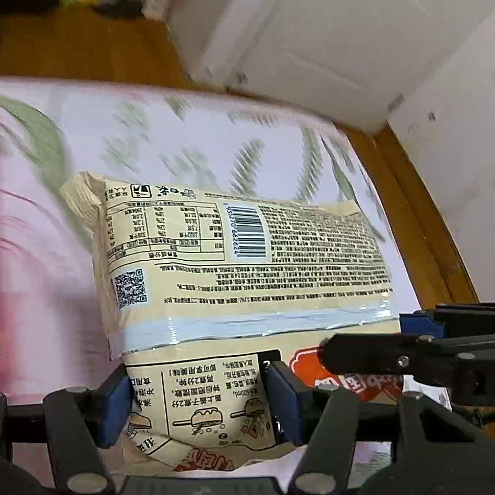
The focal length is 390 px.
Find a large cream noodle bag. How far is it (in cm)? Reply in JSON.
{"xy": [215, 286], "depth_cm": 15.8}
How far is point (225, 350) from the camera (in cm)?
15.1
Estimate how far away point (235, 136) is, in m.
0.499
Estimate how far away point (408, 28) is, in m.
1.135
